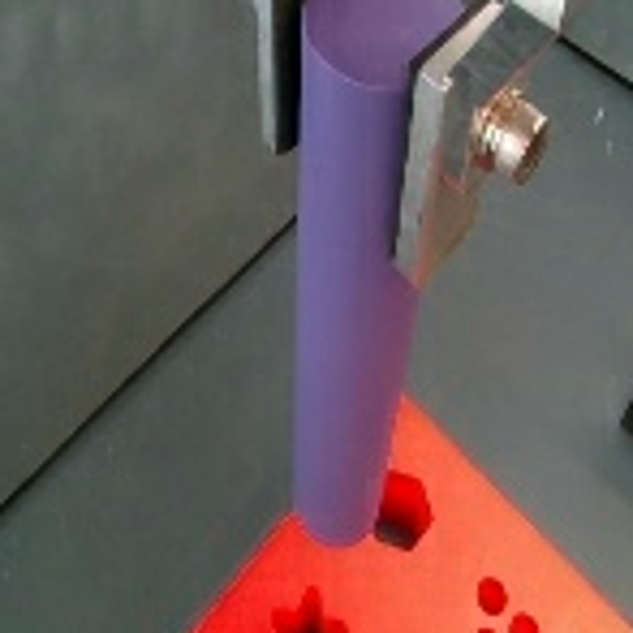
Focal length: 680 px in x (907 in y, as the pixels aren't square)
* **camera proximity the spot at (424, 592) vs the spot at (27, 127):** spot at (424, 592)
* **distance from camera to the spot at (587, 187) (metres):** 0.532
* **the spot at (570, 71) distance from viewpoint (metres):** 0.599
